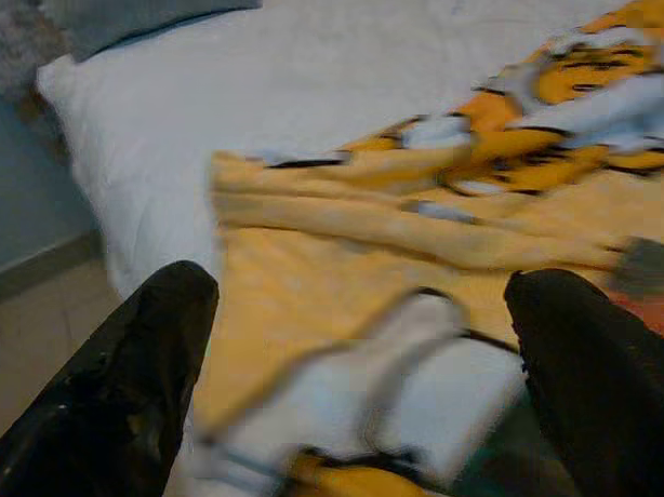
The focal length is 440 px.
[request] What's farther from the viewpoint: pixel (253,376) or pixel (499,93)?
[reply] pixel (499,93)
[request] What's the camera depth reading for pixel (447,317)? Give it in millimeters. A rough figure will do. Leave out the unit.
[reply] 219
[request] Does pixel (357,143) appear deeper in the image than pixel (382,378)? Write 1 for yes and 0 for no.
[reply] 1
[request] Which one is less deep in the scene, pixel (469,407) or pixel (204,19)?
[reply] pixel (469,407)
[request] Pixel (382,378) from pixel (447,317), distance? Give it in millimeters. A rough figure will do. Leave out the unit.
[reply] 48
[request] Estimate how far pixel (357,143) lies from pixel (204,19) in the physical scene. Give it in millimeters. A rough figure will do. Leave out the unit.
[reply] 672
